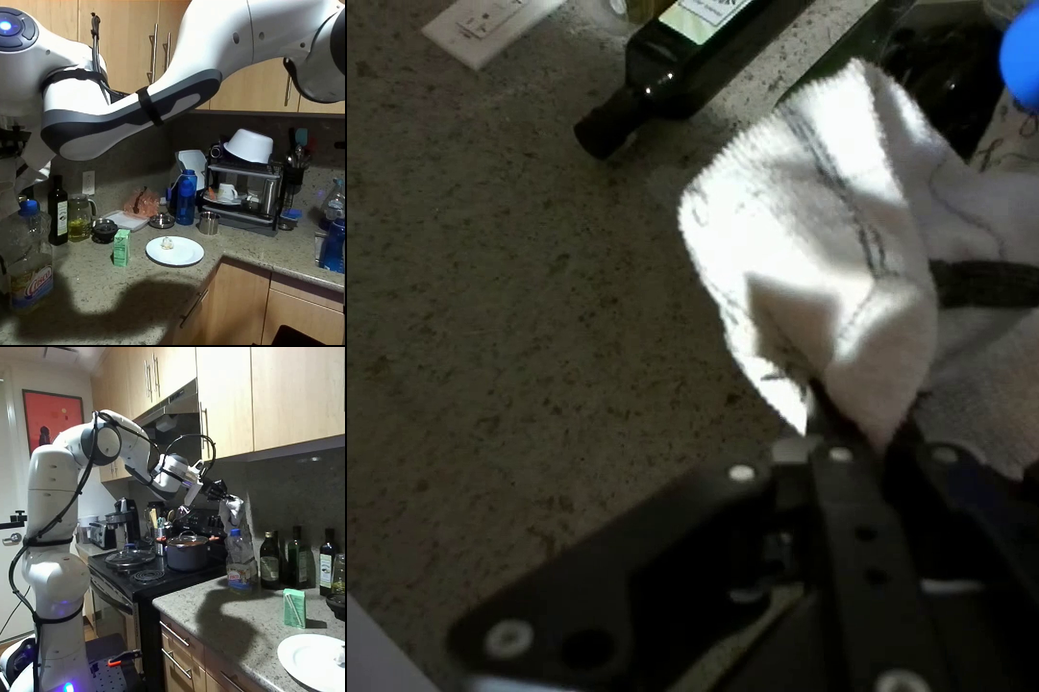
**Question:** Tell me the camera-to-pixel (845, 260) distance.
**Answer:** 148 millimetres

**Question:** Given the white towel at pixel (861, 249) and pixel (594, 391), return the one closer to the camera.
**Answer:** the white towel at pixel (861, 249)

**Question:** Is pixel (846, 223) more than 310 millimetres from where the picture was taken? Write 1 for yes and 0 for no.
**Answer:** 0

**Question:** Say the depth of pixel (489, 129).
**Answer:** 549 millimetres

